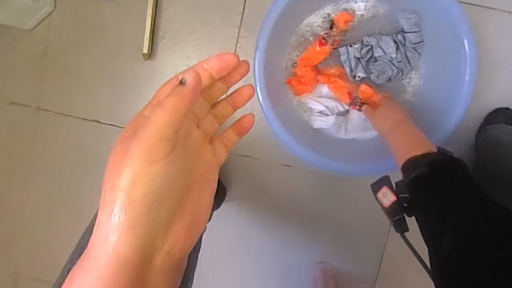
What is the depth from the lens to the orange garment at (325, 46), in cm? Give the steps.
Edges: (348, 10), (348, 107)
True size across the line of sight ≈ 19.0 cm
Size in pixels = 107 - 10 = 97 px
Focal length ≈ 310 px
Depth = focal length · true size / size in pixels = 310 · 19.0 / 97 = 60.7 cm
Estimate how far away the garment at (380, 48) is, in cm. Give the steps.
Edges: (346, 73), (421, 33)
True size across the line of sight ≈ 16.3 cm
Size in pixels = √((421 - 346)² + (73 - 33)²) = 85 px
Depth = focal length · true size / size in pixels = 310 · 16.3 / 85 = 59.4 cm
